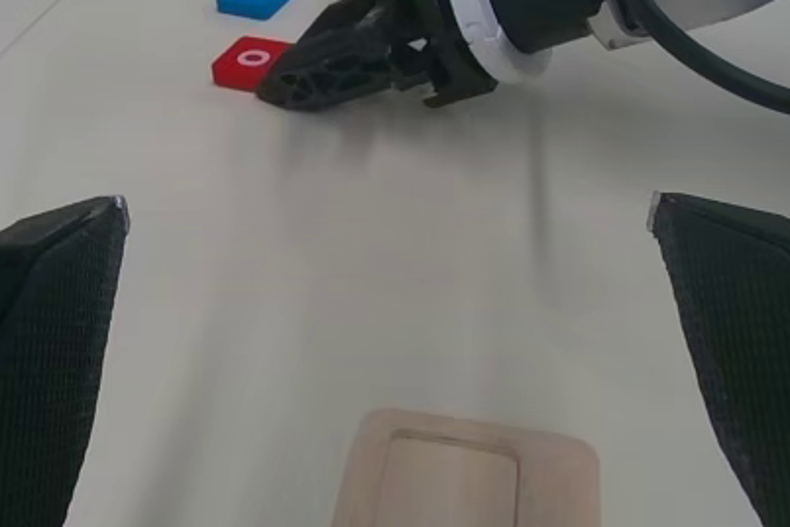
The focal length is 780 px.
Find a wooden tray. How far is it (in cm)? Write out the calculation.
Location: (466, 520)
Edges: (335, 515), (598, 515)
Span in the image = 598 - 335 = 263 px
Actual span ~ 6.2 cm
Depth = focal length * actual span / span in the image = 780 * 6.2 / 263 = 18.4 cm
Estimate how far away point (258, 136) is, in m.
0.319
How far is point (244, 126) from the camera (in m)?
0.325
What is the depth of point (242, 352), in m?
0.233
